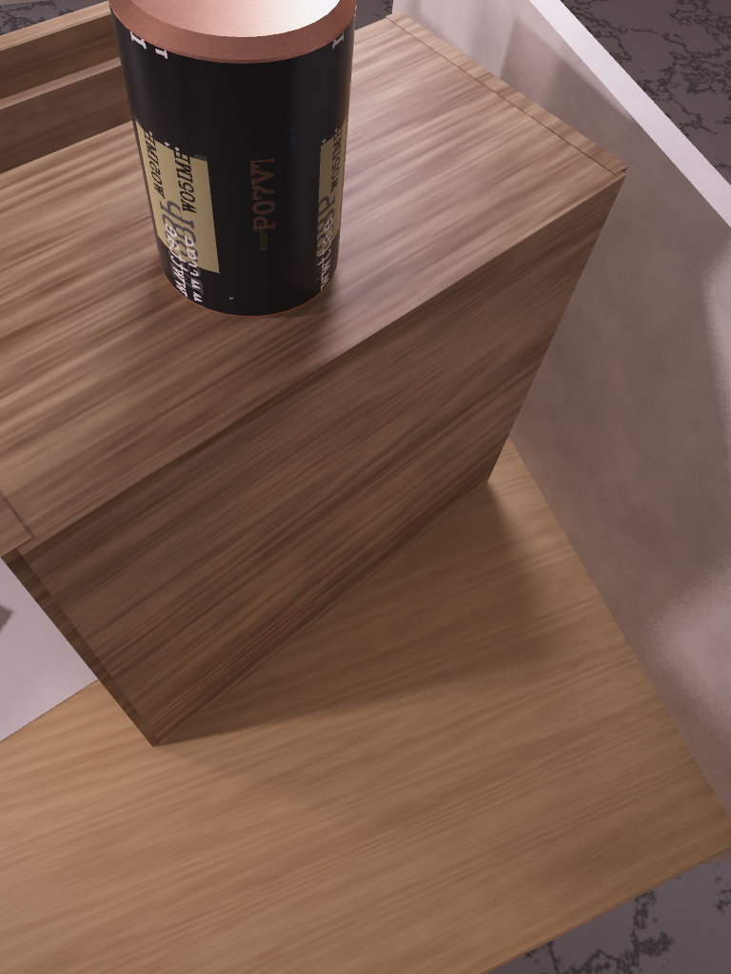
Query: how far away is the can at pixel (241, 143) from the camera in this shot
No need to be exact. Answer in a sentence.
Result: The camera is separated from the can at pixel (241, 143) by 0.23m.
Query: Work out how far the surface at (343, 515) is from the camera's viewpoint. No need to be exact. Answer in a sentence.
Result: The distance from the camera to the surface at (343, 515) comes out to 0.43m.
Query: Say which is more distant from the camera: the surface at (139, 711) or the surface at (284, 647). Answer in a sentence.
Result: Of the surface at (139, 711) and the surface at (284, 647), the camera is farther from the surface at (284, 647).
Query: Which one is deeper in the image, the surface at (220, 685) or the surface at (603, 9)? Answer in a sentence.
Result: Seen from the camera, of the surface at (603, 9) and the surface at (220, 685) the further one is the surface at (603, 9).
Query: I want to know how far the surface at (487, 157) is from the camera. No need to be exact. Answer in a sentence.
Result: Seen from the camera, the surface at (487, 157) lies at a depth of 0.36m.
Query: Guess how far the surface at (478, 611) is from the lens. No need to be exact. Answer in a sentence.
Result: The distance from the camera to the surface at (478, 611) comes out to 0.57m.
